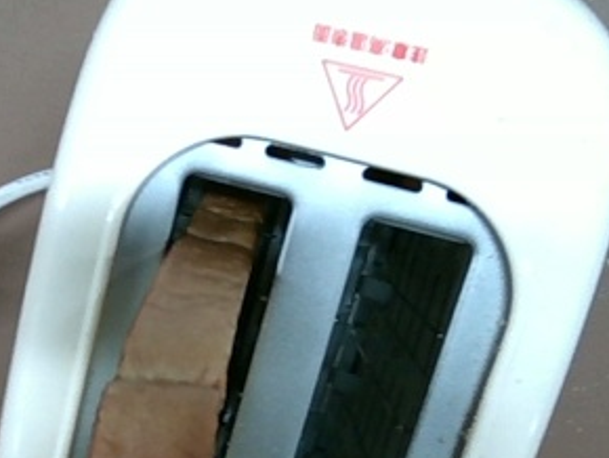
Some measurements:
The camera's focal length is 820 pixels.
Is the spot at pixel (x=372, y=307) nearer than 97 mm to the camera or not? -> no
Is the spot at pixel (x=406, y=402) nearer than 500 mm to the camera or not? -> yes
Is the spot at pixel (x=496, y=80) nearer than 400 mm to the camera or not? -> yes
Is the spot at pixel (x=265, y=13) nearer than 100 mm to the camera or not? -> no
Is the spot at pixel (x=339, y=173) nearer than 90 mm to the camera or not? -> no
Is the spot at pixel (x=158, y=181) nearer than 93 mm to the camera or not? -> no
